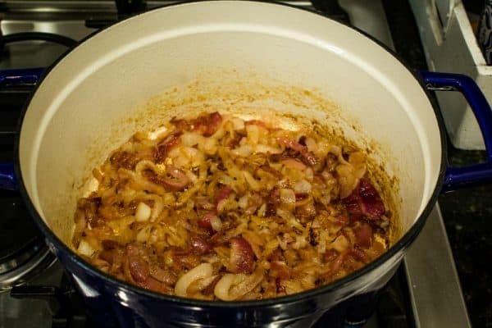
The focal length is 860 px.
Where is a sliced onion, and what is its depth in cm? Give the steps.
Location: (193, 277)
Opposite edges: (175, 292), (211, 264)
Span in the image = √((211 − 175)² + (292 − 264)²) = 46 px
Actual span ≈ 3.0 cm
Depth = focal length × actual span ÷ span in the image = 860 × 3.0 ÷ 46 = 56.1 cm
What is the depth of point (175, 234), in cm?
59.9
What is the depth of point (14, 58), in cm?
71.6
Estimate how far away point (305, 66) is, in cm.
63.4
